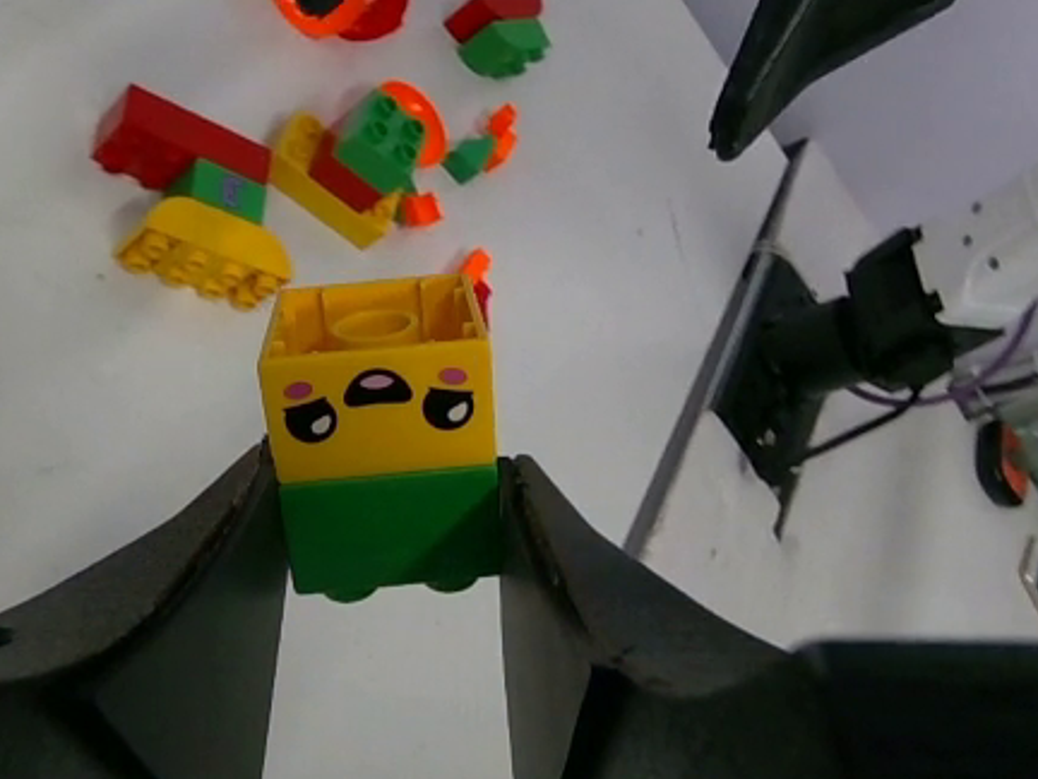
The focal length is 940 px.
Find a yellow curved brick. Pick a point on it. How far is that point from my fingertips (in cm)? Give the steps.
Where the fingertips would meet: at (394, 469), depth ≈ 14.9 cm
Yellow curved brick: at (191, 244), depth ≈ 35.5 cm
Ahead = object depth - fingertip depth = 35.5 - 14.9 = 20.6 cm
Right of the fingertips ≈ -8.5 cm
Down from the fingertips ≈ -6.0 cm
Total distance = sqrt(ahead^2 + right^2 + down^2) = sqrt(20.6^2 + (-8.5)^2 + (-6.0)^2) = 23.1 cm
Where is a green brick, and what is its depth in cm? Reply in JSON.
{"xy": [373, 532], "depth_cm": 13.7}
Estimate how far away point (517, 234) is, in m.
0.539
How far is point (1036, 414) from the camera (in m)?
0.968
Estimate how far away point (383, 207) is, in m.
0.442
